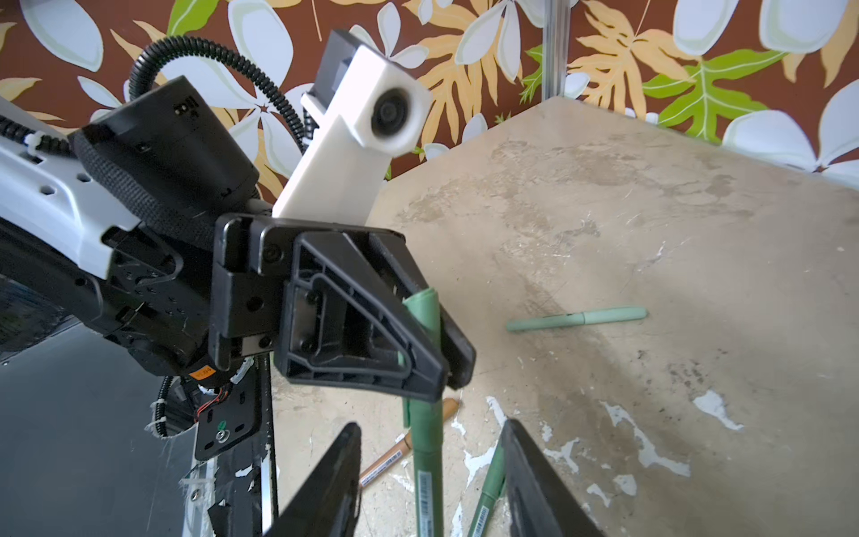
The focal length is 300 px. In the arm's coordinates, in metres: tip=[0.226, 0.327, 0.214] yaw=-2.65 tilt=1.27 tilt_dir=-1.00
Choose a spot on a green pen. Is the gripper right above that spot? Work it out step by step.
Green pen: at (425, 446)
Going straight down, the gripper lands at: (449, 473)
Offset right in the picture ≈ -0.007 m
Offset up in the picture ≈ 0.007 m
Picture right, in the arm's axes = (cos(yaw), sin(yaw)) = (cos(-2.65), sin(-2.65)) = (-0.882, -0.472)
Picture up, in the arm's axes = (-sin(yaw), cos(yaw)) = (0.472, -0.882)
Move = offset right * picture right + offset up * picture up = -0.007 * (-0.882, -0.472) + 0.007 * (0.472, -0.882) = (0.009, -0.003) m
Target = tip + move = (0.226, 0.327) + (0.009, -0.003) = (0.235, 0.324) m
Length of the move = sqrt(0.009^2 + (-0.003)^2) = 0.009 m
Lined up (within 0.02 m)? 0.009 < 0.02, so yes
